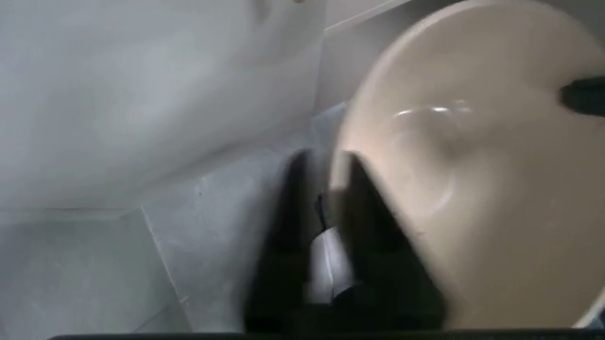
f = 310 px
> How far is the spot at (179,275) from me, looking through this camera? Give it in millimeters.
Roughly 708 mm from the viewpoint.
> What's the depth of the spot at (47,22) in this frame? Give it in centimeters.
16.0 cm, roughly.
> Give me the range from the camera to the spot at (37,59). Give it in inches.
Around 7.1 in.
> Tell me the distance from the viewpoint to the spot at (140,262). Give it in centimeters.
Somewhere near 62.1 cm.
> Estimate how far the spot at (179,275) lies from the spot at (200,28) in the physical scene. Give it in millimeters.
Roughly 630 mm.
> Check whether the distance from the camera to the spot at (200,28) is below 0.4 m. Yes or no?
yes
